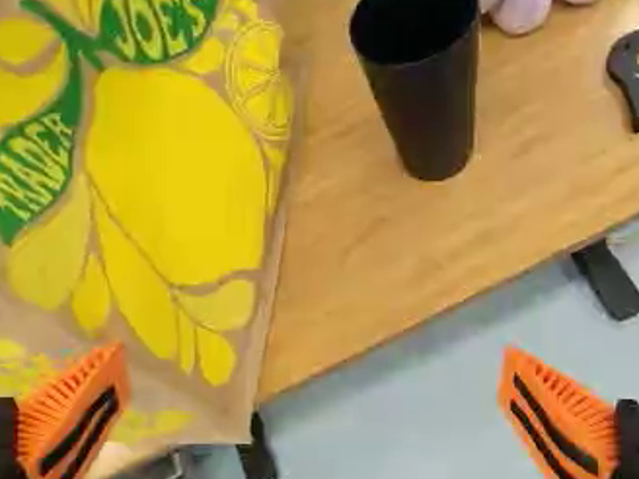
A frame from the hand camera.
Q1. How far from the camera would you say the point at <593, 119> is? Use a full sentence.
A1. The range from the camera to the point at <593, 119> is 42.8 cm.

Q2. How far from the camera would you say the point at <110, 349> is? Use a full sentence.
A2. The range from the camera to the point at <110, 349> is 16.5 cm.

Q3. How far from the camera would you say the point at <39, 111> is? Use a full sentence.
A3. The range from the camera to the point at <39, 111> is 29.4 cm.

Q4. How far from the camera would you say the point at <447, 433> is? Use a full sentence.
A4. The range from the camera to the point at <447, 433> is 94.8 cm.

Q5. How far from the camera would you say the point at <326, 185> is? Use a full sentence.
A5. The range from the camera to the point at <326, 185> is 48.8 cm.

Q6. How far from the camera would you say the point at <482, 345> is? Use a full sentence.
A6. The range from the camera to the point at <482, 345> is 99.7 cm.

